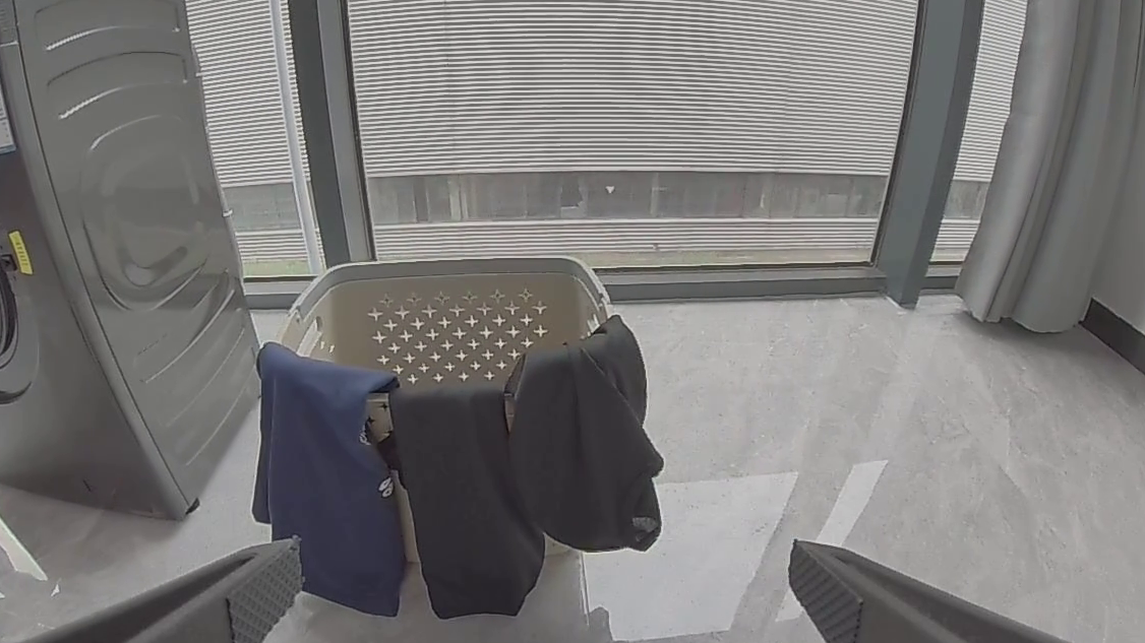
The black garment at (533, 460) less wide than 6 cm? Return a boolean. false
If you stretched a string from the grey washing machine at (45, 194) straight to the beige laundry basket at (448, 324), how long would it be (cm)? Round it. roughly 55 cm
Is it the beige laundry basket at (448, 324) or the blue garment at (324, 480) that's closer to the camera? The blue garment is nearer the lens.
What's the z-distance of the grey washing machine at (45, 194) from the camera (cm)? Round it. The grey washing machine at (45, 194) sits about 46 cm away.
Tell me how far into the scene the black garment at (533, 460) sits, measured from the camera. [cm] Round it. 52 cm from the camera.
